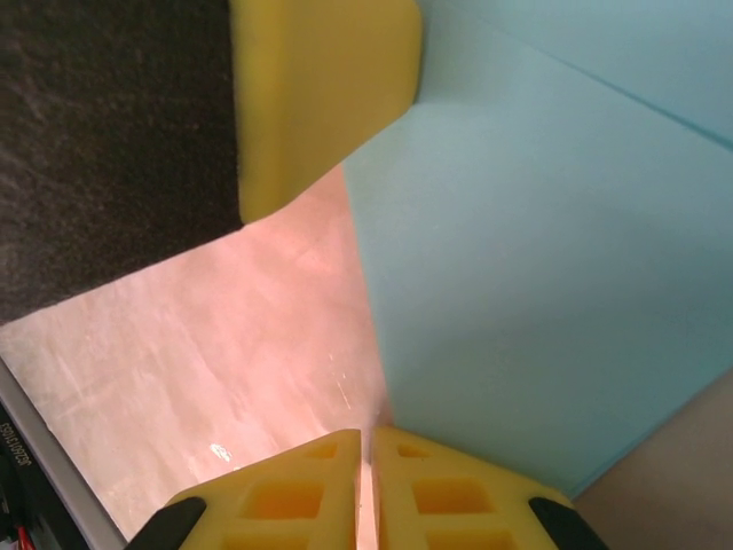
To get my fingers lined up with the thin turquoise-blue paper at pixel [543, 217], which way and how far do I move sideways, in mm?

right: 26mm

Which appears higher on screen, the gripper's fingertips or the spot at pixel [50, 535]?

the gripper's fingertips

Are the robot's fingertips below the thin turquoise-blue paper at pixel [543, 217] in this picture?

yes

